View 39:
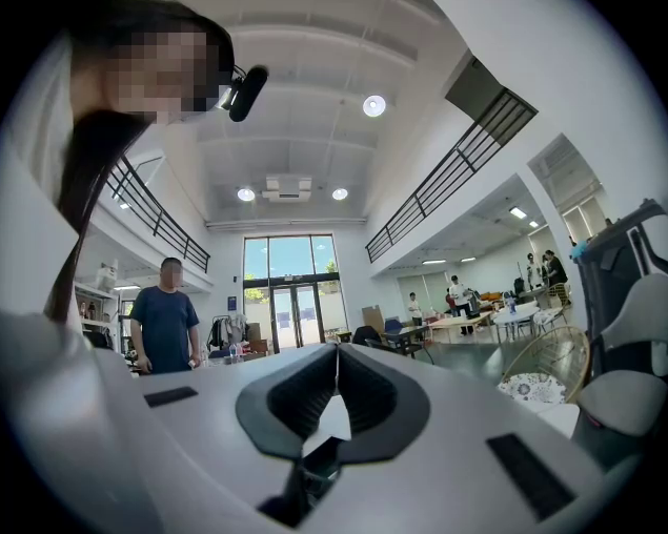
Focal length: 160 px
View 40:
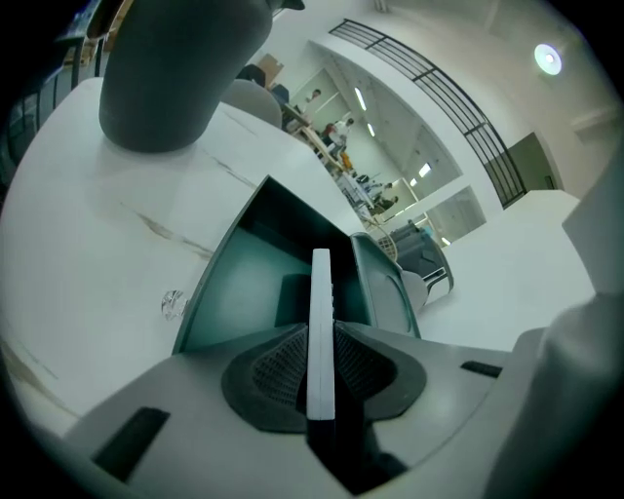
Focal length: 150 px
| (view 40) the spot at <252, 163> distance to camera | 0.2 m |
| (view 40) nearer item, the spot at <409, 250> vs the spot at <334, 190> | the spot at <334, 190> |
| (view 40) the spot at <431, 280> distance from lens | 1.1 m |
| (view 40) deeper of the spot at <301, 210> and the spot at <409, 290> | the spot at <409, 290> |
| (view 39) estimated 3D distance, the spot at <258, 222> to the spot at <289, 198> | 1.4 m |
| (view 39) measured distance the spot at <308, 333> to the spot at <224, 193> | 5.9 m |
